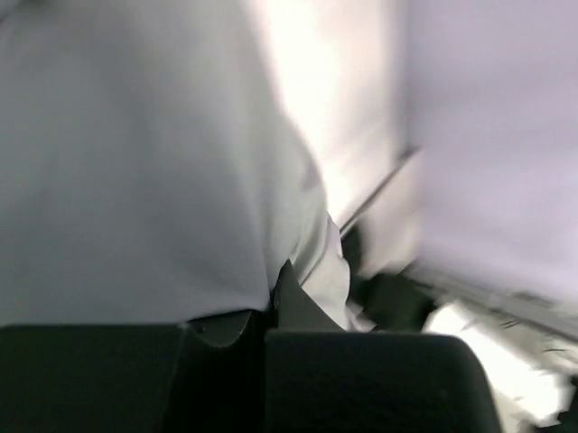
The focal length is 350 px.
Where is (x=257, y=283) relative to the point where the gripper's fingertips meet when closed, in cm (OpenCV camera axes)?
(-0.3, 0.2, -4.0)

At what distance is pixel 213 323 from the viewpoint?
7.8cm

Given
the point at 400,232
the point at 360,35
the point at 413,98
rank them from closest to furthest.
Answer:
1. the point at 360,35
2. the point at 413,98
3. the point at 400,232

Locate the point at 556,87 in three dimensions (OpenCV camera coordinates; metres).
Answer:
(0.348, -0.169, 0.451)

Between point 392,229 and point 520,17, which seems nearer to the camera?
point 520,17

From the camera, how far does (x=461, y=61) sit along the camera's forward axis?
504 millimetres

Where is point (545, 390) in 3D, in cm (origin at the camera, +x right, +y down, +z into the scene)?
(29.9, 19.9, 40.5)

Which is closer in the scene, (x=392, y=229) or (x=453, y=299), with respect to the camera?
(x=453, y=299)

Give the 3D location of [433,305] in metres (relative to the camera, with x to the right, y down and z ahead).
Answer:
(0.166, 0.099, 0.401)

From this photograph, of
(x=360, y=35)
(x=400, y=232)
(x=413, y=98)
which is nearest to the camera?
(x=360, y=35)

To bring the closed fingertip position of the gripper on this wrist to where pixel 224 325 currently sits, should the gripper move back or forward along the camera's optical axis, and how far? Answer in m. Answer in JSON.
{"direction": "back", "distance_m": 0.072}

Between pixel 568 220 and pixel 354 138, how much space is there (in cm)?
39.0

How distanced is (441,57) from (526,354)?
415mm

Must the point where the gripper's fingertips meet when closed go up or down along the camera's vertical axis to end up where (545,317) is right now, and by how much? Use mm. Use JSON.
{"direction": "down", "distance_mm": 162}

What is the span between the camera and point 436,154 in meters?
0.630

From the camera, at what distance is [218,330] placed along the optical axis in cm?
7.2

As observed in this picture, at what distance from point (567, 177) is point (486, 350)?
30.1 cm

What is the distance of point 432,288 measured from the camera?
0.421 meters

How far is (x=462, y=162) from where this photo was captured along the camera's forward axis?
1.994ft

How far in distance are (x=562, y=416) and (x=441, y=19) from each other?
0.521 meters

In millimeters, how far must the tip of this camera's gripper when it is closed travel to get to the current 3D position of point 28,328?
118

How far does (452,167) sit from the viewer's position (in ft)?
2.054

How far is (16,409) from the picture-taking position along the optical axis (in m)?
0.029

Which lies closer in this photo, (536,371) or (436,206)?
(536,371)

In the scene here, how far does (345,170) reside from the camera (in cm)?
45.3

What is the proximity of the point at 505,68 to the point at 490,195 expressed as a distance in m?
0.224
